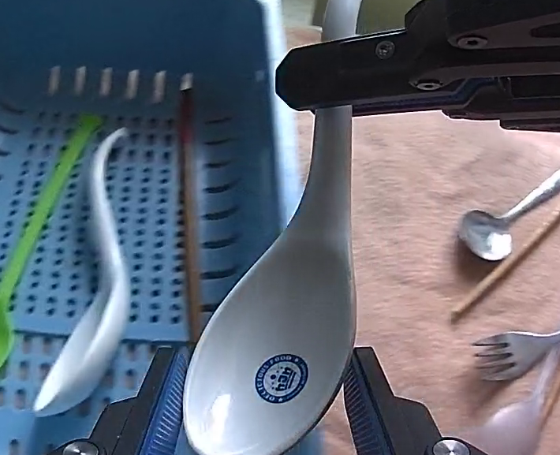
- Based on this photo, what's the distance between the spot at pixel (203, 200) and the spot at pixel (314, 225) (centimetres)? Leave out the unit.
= 13.8
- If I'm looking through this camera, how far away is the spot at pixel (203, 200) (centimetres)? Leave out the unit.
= 26.5
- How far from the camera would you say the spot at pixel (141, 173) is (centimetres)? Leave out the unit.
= 26.6
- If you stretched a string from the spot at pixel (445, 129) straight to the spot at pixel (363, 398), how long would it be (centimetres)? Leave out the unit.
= 25.6
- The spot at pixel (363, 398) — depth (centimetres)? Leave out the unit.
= 9.8
